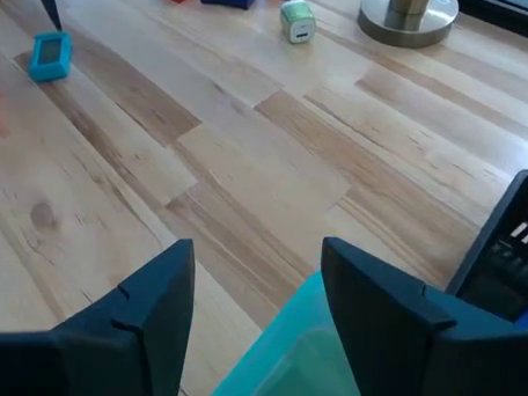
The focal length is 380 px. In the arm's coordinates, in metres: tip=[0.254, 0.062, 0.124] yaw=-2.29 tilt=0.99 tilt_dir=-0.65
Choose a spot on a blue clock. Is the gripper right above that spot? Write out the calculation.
Blue clock: pixel (53, 48)
Where the gripper would land: (270, 329)
Gap right in the picture ≈ -0.214 m
Gap up in the picture ≈ 0.305 m
Picture right, in the arm's axes = (cos(yaw), sin(yaw)) = (cos(-2.29), sin(-2.29)) = (-0.659, -0.752)
Picture up, in the arm's axes = (-sin(yaw), cos(yaw)) = (0.752, -0.659)
Move = gap right × picture right + gap up × picture up = -0.214 × (-0.659, -0.752) + 0.305 × (0.752, -0.659) = (0.370, -0.040) m
Target = tip + move = (0.254, 0.062) + (0.370, -0.040) = (0.624, 0.022) m
Distance to move = √(0.370² + (-0.040)²) = 0.372 m
Lined up (within 0.02 m)? 0.372 ≥ 0.02, so no
